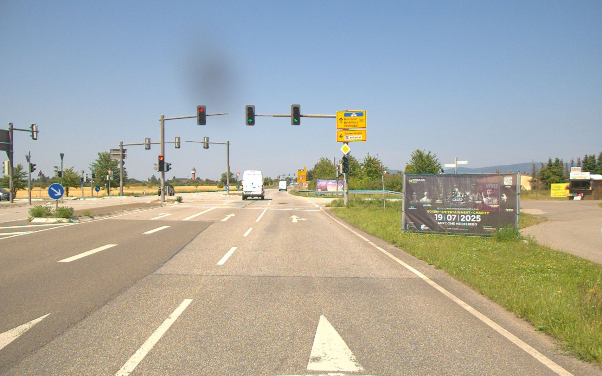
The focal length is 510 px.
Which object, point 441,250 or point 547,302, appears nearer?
point 547,302

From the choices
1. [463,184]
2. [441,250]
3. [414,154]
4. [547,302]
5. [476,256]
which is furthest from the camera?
[414,154]

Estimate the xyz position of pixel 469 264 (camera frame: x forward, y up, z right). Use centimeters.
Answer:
(950, -135, 314)

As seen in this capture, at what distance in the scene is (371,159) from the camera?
75.9 m

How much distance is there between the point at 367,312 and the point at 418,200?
10.3 metres

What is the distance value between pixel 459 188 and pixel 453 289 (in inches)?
328

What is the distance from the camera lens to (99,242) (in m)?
13.4

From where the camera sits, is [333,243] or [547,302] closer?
[547,302]

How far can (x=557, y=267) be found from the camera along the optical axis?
9433 mm

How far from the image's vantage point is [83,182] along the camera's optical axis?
79.7 meters

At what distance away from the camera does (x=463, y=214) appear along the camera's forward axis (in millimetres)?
15522

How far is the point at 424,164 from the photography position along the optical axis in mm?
67079

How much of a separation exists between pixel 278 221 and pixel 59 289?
15.1 metres

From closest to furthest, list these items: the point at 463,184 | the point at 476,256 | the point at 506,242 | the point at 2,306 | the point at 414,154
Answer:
the point at 2,306 → the point at 476,256 → the point at 506,242 → the point at 463,184 → the point at 414,154

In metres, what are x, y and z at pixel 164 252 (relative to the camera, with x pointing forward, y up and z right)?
(11.81, -1.41, -3.14)

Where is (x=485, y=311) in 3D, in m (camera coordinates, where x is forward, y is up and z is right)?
(6.64, -1.53, 2.40)

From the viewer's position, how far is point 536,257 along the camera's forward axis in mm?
10793

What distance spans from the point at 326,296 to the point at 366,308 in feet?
2.95

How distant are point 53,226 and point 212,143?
45026 millimetres

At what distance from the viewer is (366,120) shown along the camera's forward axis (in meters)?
35.1

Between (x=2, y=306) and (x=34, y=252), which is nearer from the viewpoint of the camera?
(x=2, y=306)

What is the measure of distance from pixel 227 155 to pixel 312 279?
5499cm

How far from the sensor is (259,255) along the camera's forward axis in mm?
11512
